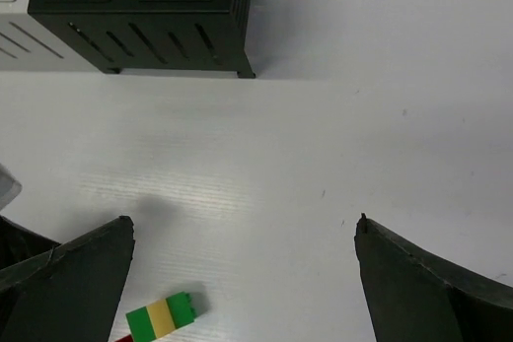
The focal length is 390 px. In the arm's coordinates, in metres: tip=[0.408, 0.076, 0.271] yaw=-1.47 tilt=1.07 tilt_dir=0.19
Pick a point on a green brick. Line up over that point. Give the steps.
Green brick: pixel (140, 323)
Going straight down, the gripper lands at: (297, 241)
Gap right in the picture ~ -0.138 m
Gap up in the picture ~ -0.074 m
Picture right, in the arm's axes = (cos(yaw), sin(yaw)) = (cos(-1.47), sin(-1.47)) = (0.101, -0.995)
Picture up, in the arm's axes = (-sin(yaw), cos(yaw)) = (0.995, 0.101)
Move = gap right * picture right + gap up * picture up = -0.138 * (0.101, -0.995) + (-0.074) * (0.995, 0.101) = (-0.088, 0.130) m
Target = tip + move = (0.408, 0.076) + (-0.088, 0.130) = (0.320, 0.206) m
Length of the move = sqrt((-0.088)**2 + 0.130**2) = 0.157 m
Already lined up (within 0.02 m)? 0.157 >= 0.02, so no
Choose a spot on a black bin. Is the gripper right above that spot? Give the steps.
Black bin: pixel (175, 10)
Going straight down, the gripper lands at: (297, 241)
Gap right in the picture ~ -0.087 m
Gap up in the picture ~ 0.186 m
Picture right, in the arm's axes = (cos(yaw), sin(yaw)) = (cos(-1.47), sin(-1.47)) = (0.101, -0.995)
Picture up, in the arm's axes = (-sin(yaw), cos(yaw)) = (0.995, 0.101)
Move = gap right * picture right + gap up * picture up = -0.087 * (0.101, -0.995) + 0.186 * (0.995, 0.101) = (0.176, 0.105) m
Target = tip + move = (0.408, 0.076) + (0.176, 0.105) = (0.584, 0.181) m
Length of the move = sqrt(0.176**2 + 0.105**2) = 0.205 m
Lined up (within 0.02 m)? 0.205 >= 0.02, so no
